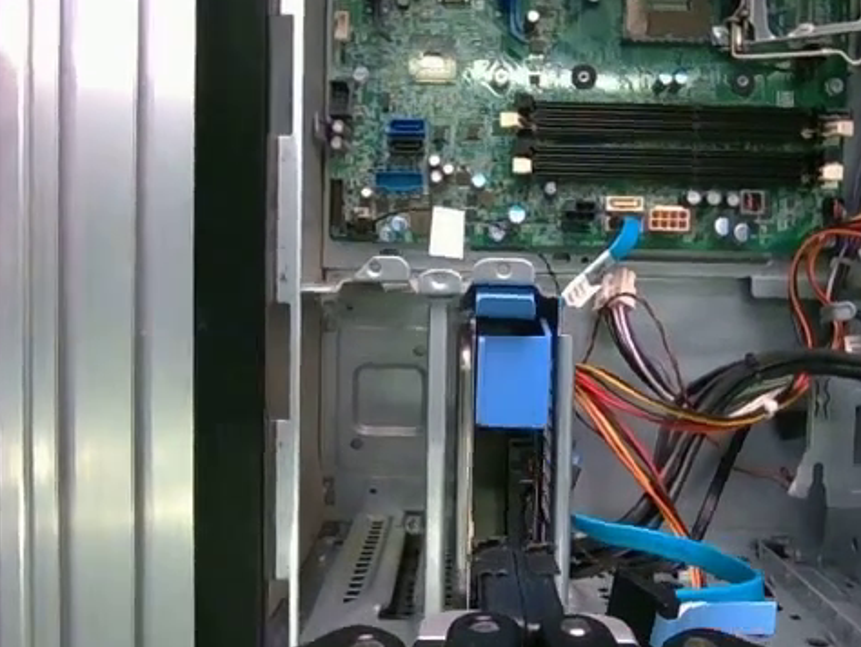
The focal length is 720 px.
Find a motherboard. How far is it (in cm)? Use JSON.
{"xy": [551, 71], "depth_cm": 33.8}
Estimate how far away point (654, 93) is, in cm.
33.8
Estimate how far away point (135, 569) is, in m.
0.367
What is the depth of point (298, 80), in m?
0.191
